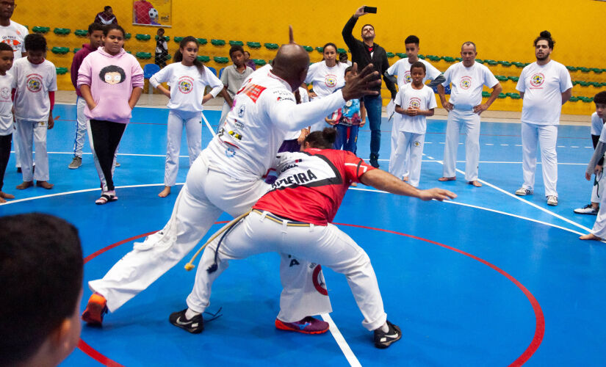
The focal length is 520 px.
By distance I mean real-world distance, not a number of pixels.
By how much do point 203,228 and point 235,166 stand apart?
2.16ft

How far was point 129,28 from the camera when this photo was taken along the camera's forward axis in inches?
734

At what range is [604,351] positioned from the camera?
388 centimetres

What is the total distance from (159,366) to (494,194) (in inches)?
264

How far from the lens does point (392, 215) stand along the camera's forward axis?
7102 millimetres

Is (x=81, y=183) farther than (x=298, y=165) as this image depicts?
Yes

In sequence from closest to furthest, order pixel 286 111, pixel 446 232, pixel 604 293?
pixel 286 111 → pixel 604 293 → pixel 446 232

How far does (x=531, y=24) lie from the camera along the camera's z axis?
22.6 m

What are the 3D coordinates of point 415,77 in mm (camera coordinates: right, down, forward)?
(1853, -1750, 8633)

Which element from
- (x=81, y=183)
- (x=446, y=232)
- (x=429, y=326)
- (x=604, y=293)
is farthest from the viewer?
(x=81, y=183)

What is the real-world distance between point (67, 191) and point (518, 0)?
20.9 m

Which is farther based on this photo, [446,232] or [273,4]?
[273,4]

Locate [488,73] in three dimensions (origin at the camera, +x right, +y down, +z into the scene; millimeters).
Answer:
(3281, -1960, 9281)

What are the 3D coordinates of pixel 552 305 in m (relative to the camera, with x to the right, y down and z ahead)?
(2.20, 1.08, 4.61)

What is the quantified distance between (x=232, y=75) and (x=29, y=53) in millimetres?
3659

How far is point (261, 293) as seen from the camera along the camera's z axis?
463 cm

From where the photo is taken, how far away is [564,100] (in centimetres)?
844

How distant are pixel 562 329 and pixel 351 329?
5.56 feet

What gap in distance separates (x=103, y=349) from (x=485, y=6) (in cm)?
2213

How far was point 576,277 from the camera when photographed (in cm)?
530

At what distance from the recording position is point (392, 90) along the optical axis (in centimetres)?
996

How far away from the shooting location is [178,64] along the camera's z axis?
7664 millimetres

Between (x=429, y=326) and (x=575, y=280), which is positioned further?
(x=575, y=280)
